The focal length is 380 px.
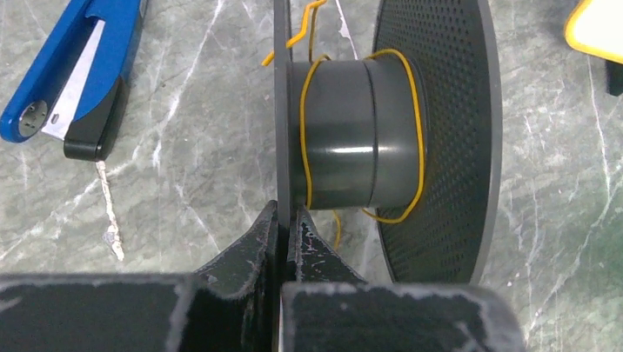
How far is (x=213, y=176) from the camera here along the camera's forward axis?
0.296m

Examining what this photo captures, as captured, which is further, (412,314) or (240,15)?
(240,15)

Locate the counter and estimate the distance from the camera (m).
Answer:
(181, 173), 0.292 m

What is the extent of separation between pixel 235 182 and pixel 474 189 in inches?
8.00

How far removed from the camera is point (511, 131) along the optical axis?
1.121 ft

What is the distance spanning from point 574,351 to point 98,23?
47.3 centimetres

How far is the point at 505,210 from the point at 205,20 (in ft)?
1.002

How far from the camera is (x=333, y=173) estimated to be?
0.580 ft

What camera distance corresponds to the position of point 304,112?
17.1 cm

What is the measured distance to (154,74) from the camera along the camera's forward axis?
0.971 feet

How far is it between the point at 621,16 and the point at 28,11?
0.481 m

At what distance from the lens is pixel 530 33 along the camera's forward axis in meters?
0.355

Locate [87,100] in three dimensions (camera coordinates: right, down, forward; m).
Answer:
(-0.159, -0.054, 0.261)

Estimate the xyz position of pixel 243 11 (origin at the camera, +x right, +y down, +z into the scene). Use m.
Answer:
(-0.058, -0.139, 0.313)

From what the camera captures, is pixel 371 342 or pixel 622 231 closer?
pixel 371 342

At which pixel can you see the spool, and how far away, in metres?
[346,141], 0.173 metres

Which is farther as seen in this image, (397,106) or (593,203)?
(593,203)

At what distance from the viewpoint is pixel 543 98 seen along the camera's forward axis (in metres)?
0.350

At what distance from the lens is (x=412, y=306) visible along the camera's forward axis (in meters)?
0.033
